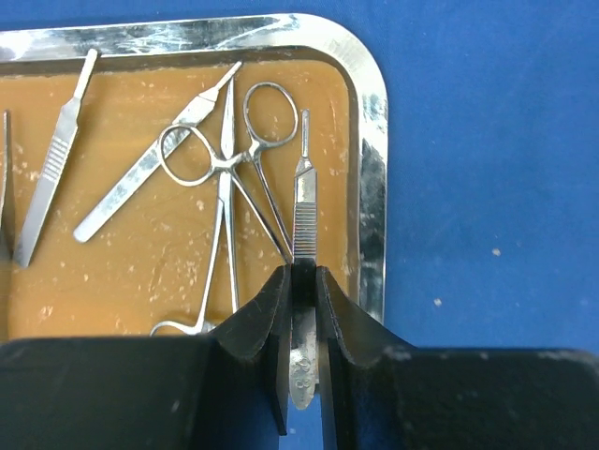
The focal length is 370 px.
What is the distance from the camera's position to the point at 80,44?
0.156 m

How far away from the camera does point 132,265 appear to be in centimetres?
19.6

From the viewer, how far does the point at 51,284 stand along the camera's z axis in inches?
7.98

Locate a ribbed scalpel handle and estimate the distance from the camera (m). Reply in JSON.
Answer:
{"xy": [304, 216], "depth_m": 0.136}

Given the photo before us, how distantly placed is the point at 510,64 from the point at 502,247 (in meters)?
0.084

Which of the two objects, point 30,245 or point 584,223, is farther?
point 30,245

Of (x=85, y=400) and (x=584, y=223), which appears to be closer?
(x=85, y=400)

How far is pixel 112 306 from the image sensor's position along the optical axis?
0.204 metres

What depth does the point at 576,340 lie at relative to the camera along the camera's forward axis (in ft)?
0.625

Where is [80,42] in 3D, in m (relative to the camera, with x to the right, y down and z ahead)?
(-0.097, -0.080, 0.155)

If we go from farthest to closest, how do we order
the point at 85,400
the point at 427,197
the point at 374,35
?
the point at 427,197
the point at 374,35
the point at 85,400

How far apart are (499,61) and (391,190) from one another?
0.070 m

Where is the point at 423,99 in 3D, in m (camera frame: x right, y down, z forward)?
(0.052, -0.058, 0.162)

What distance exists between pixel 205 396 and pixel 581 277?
0.205 meters

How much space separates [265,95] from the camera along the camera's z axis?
16.5 cm

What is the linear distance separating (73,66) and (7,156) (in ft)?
0.194

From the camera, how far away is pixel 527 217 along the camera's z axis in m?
0.175

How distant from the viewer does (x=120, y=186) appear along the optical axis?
0.182 m
